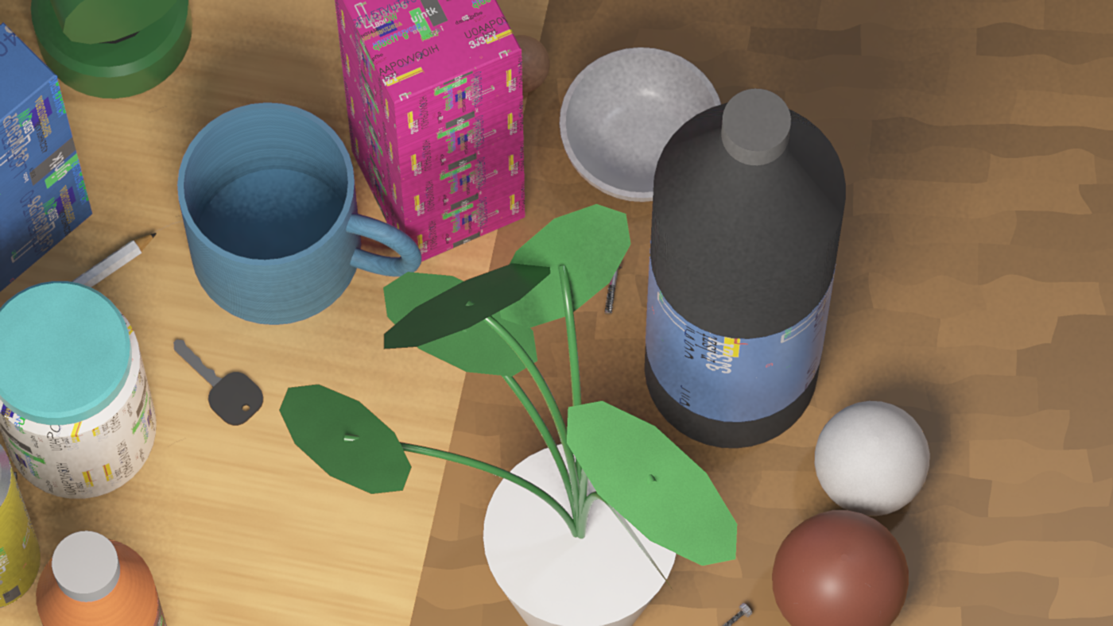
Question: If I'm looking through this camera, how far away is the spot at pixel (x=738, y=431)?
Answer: 7.2 ft

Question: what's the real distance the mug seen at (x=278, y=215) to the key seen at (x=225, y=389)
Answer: 0.3 ft

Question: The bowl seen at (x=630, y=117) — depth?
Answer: 7.5 ft

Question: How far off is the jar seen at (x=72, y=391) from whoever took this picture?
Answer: 6.9 ft

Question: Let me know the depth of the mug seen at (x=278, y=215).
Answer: 7.4 ft

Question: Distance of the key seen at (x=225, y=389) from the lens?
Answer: 7.3 ft

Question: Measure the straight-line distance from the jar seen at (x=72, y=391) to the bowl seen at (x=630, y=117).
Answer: 1.1 ft

